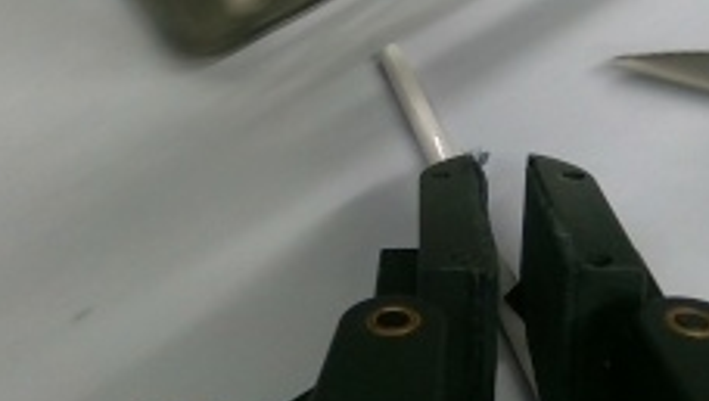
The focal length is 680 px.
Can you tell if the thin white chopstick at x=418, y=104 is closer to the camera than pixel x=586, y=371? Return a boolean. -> False
